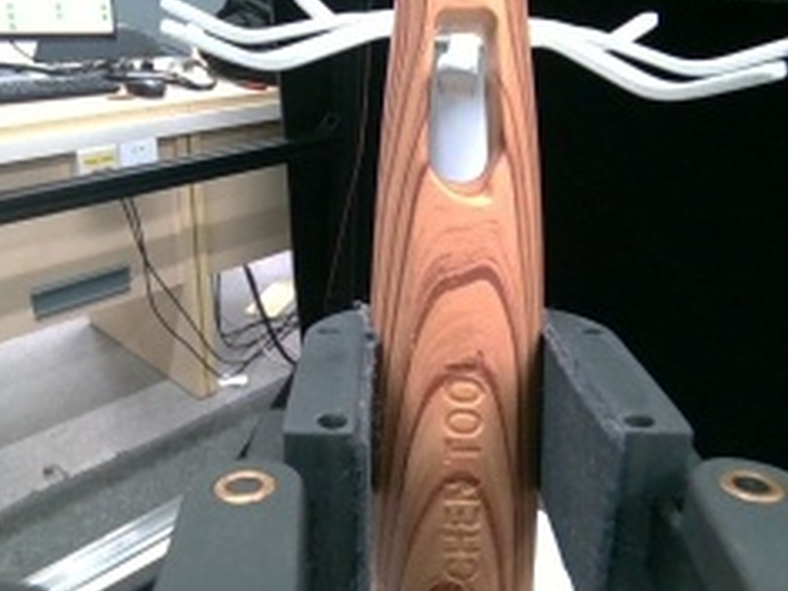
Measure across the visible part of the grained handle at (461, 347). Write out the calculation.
Physical size ≈ 2.1 cm
Edges: (385, 347), (535, 347)
Size in the image = 535 - 385 = 150 px
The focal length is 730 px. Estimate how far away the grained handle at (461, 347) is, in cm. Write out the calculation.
Depth = focal length * physical size / size in the image = 730 * 2.1 / 150 = 10.2 cm
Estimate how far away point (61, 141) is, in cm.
132.0
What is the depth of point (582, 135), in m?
1.17
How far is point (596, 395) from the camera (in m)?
0.09
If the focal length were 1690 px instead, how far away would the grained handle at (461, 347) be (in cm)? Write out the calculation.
Depth = focal length * physical size / size in the image = 1690 * 2.1 / 150 = 23.7 cm
